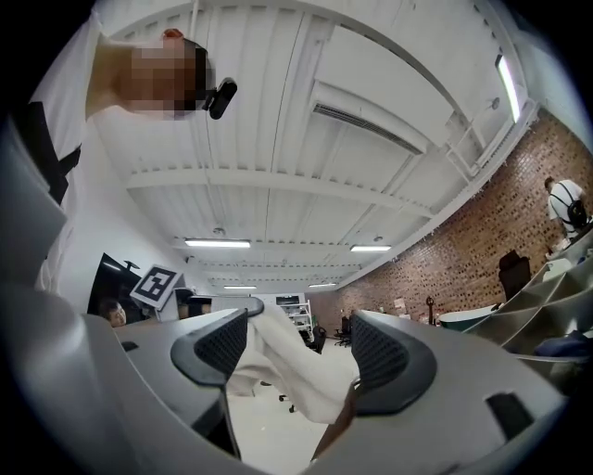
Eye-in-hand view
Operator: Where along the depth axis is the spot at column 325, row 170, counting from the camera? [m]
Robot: 1.736 m
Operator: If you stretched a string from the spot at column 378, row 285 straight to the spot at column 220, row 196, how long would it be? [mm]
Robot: 4948 mm
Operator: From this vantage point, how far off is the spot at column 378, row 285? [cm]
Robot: 412.3 cm
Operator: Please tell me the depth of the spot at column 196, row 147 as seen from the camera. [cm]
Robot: 125.6 cm
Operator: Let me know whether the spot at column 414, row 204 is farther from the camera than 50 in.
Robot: yes
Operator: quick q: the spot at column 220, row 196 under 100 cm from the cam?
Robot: no
